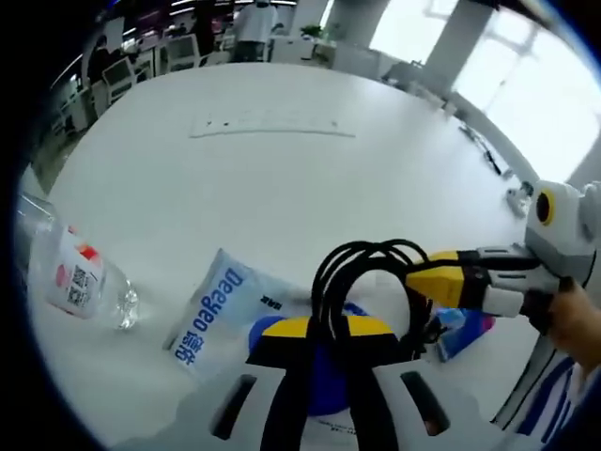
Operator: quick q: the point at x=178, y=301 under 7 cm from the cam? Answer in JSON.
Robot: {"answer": false}
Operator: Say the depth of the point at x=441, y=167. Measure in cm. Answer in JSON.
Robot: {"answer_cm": 38.5}
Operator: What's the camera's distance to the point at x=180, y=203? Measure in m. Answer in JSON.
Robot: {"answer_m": 0.185}
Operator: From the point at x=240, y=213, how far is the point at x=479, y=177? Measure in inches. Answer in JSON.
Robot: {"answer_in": 26.4}
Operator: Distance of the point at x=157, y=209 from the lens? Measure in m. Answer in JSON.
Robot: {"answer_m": 0.172}
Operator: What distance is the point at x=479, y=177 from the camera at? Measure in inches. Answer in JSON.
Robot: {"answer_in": 18.4}
